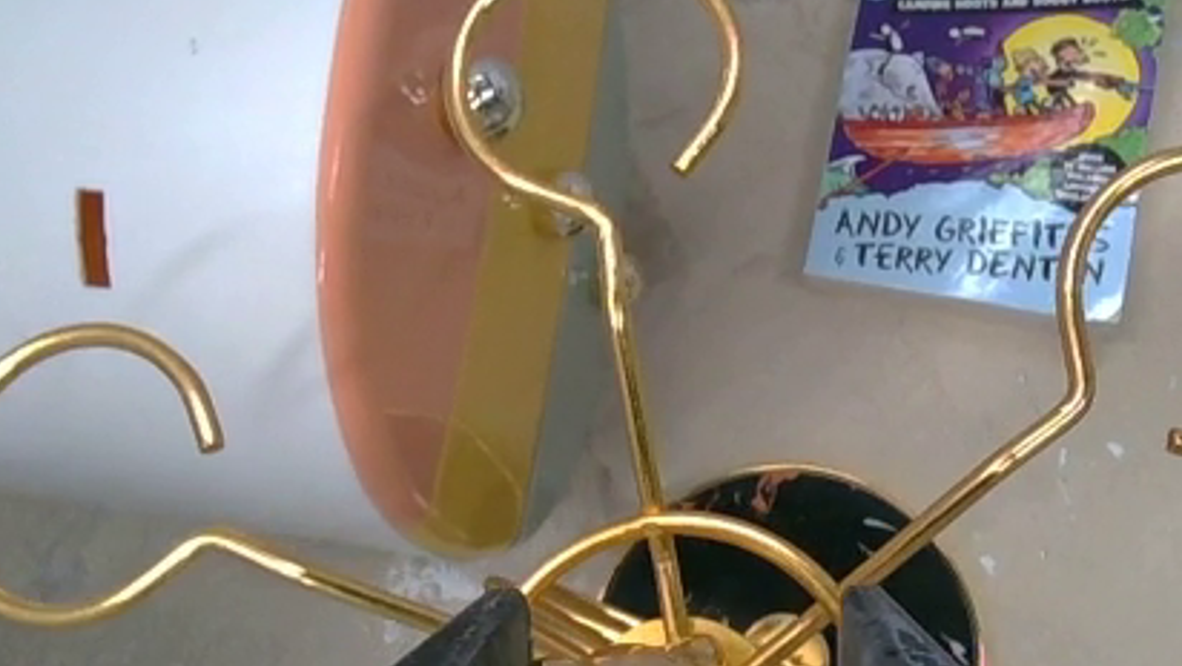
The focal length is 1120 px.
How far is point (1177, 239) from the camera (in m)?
0.477
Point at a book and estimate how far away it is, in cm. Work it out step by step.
Position in the image: (1011, 12)
Endpoints: (848, 53), (1151, 103)
Apparent size = sqrt((1151 - 848)^2 + (103 - 53)^2) = 307 px
True size: about 12.9 cm
Depth = focal length * true size / apparent size = 1120 * 12.9 / 307 = 47.1 cm
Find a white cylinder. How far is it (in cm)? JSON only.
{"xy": [139, 4], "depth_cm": 24.8}
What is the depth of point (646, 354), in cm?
48.7
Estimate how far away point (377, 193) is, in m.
0.255
